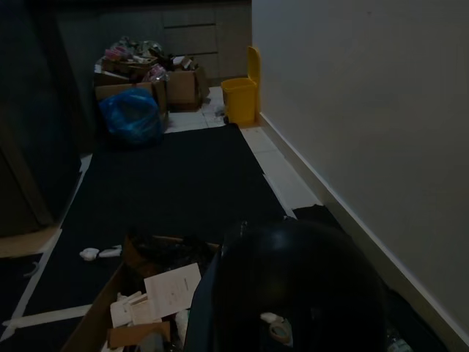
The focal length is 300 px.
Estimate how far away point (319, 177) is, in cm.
115.6
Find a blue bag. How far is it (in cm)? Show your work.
Pixel: (141, 121)
Edge pixels: (108, 128), (158, 109)
Apparent span = √((158 - 108)² + (128 - 109)²) = 53 px
Actual span ≈ 28.8 cm
Distance from the camera = focal length × actual span / apparent span = 300 × 28.8 / 53 = 163.0 cm
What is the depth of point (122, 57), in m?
1.715
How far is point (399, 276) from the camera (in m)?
0.766
